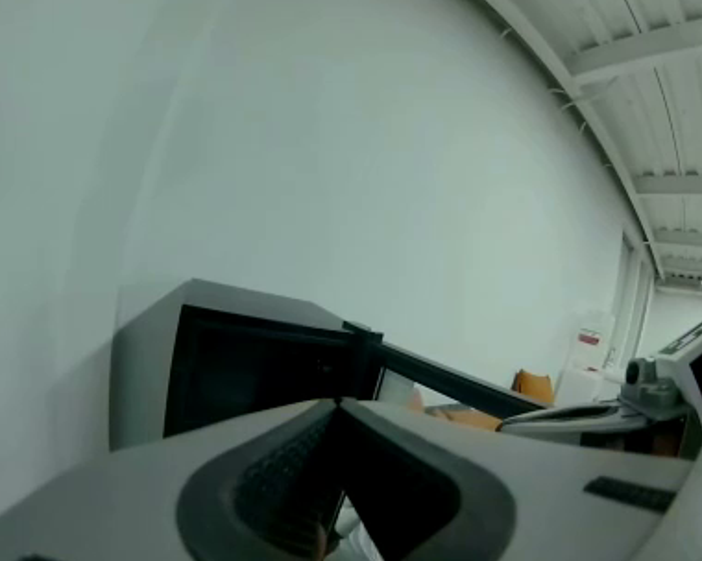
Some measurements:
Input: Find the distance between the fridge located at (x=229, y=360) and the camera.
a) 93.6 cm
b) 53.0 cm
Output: b
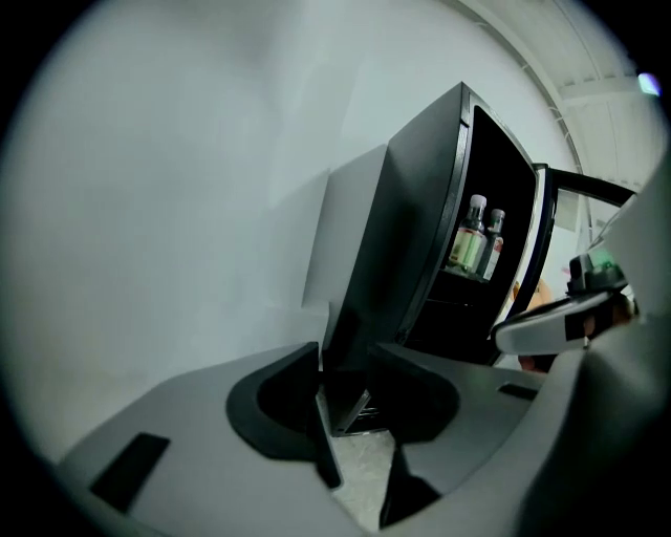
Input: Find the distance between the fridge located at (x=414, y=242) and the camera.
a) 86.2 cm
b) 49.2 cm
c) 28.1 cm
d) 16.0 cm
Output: c
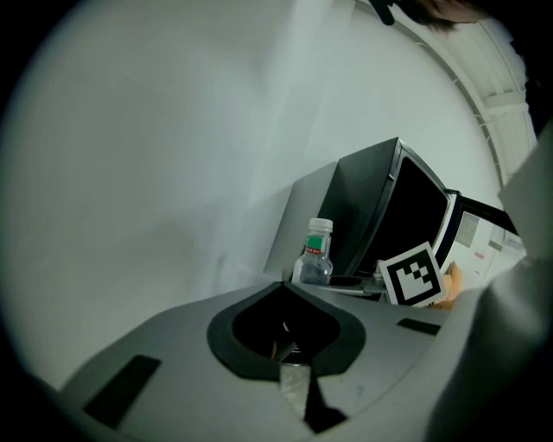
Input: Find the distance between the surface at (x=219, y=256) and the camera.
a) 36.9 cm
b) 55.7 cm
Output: a
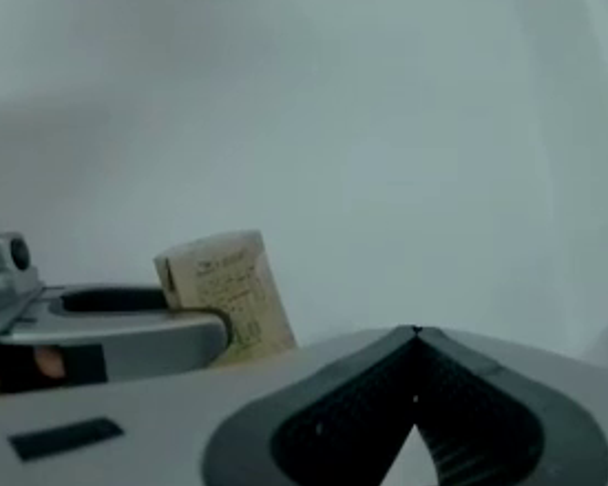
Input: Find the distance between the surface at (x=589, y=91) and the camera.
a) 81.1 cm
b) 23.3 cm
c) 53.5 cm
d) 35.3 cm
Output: d
